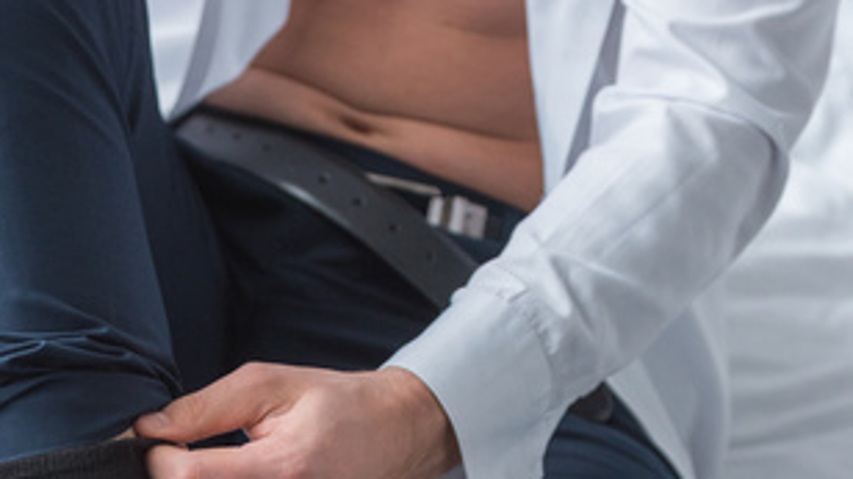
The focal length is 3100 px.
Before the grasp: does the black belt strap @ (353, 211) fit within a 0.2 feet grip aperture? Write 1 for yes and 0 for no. 1
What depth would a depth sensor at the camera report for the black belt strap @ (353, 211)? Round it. I'd say 5 feet.
